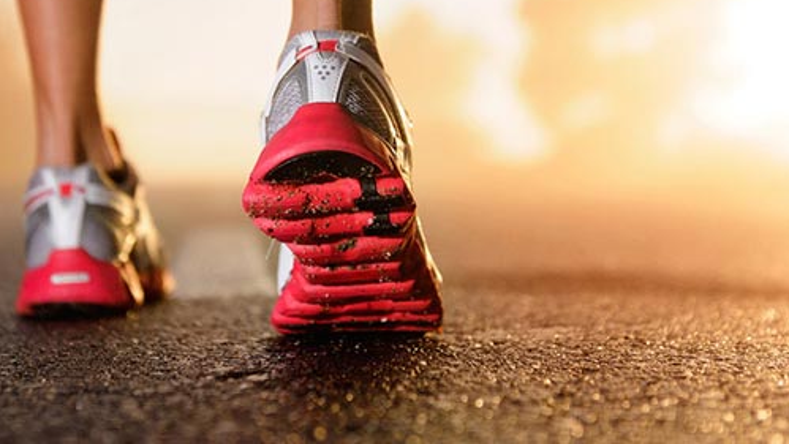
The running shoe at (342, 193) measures 10 cm across.
